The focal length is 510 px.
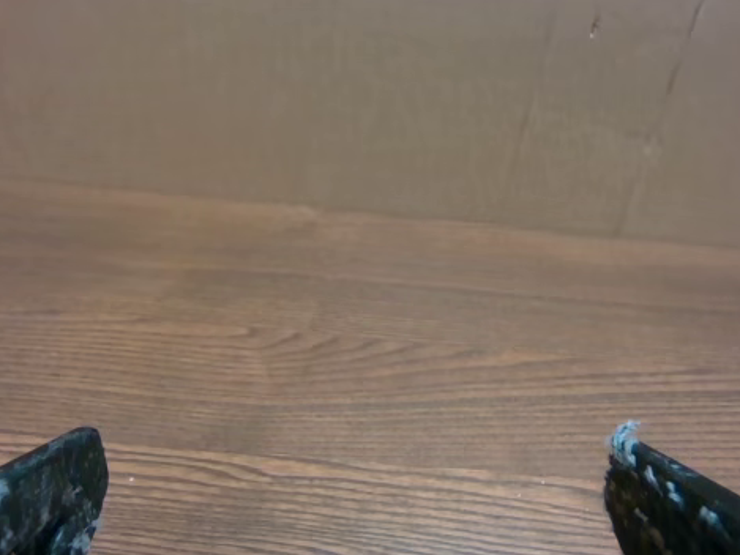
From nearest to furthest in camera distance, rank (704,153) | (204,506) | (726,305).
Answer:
(204,506), (726,305), (704,153)

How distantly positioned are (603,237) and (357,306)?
347mm

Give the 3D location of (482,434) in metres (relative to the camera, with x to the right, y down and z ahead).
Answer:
(0.072, 0.101, 0.329)

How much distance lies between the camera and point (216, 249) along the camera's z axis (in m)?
0.507

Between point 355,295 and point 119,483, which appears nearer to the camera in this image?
point 119,483

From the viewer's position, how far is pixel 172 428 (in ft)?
1.017

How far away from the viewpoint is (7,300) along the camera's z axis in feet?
1.327

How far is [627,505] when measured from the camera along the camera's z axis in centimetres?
9.0

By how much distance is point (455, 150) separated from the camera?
58.8cm

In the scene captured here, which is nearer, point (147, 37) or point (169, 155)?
point (147, 37)

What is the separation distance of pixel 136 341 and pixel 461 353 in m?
0.245

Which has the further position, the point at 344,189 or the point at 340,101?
the point at 344,189

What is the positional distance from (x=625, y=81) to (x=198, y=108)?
466 millimetres

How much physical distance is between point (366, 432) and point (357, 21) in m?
0.412

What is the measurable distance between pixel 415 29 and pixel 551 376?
0.369 metres

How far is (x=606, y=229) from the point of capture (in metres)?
0.635

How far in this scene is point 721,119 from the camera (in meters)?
0.566

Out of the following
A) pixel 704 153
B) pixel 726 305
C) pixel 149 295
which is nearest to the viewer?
pixel 149 295

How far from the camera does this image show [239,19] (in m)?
0.522

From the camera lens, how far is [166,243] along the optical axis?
0.511 m

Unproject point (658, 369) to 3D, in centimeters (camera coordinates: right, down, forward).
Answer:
(22.7, 7.2, 40.3)

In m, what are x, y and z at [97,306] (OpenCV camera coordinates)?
(-0.220, 0.023, 0.409)

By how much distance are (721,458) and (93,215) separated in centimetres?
59.8
